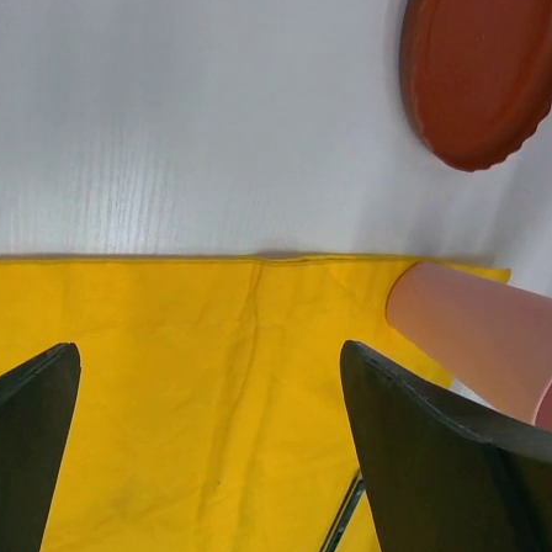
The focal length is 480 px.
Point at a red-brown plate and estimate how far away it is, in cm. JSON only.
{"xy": [487, 58], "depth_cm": 32.7}
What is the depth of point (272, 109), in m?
0.262
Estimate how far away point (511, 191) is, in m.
0.404
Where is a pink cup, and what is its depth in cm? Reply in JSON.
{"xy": [514, 344], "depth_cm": 28.4}
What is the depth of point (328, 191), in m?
0.304
